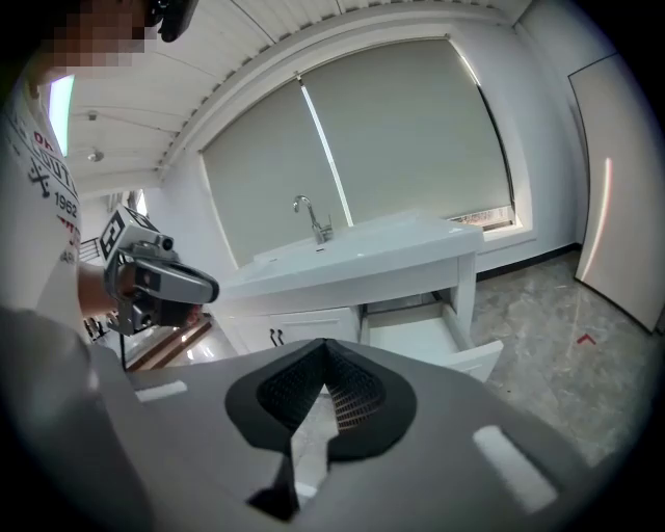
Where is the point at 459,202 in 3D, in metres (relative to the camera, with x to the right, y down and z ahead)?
(1.261, -0.601, 1.232)

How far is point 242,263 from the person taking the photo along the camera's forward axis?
214.4 centimetres

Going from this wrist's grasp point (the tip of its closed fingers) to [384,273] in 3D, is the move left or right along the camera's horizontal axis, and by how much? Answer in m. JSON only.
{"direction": "right", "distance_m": 0.140}

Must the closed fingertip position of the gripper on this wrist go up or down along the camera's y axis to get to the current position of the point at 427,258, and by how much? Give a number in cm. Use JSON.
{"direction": "up", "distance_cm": 6.4}

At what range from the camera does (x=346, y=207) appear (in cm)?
152.3

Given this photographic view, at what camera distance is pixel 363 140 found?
1.252 meters

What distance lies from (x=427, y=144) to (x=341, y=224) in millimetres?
1159

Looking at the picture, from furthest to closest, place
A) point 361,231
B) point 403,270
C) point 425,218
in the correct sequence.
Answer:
point 361,231 → point 425,218 → point 403,270

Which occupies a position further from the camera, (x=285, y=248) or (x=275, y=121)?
(x=275, y=121)

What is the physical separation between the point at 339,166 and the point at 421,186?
2.661 feet

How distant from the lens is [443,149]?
3.591 ft

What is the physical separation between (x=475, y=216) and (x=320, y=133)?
1.765m

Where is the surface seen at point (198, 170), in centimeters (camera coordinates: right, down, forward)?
(-193.6, -135.8, 170.5)

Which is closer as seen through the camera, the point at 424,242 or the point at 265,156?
the point at 424,242

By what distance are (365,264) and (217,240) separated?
2.373m

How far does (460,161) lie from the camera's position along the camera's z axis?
3.571ft

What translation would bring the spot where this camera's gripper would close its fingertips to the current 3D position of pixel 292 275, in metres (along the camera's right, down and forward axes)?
(-0.093, -0.021, 0.294)

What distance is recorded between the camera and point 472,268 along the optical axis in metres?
0.317

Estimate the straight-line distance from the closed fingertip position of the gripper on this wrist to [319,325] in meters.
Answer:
0.410

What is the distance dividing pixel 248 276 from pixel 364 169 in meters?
1.380

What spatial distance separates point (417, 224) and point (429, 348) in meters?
0.444

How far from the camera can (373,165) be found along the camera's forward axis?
1.320m

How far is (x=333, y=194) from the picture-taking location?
1503 millimetres

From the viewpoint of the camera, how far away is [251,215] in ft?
5.976

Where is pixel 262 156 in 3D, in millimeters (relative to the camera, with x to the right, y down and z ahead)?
(-786, -1227, 1518)

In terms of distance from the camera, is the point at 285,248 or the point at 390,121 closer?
the point at 285,248

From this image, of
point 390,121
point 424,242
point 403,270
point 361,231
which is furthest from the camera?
point 390,121
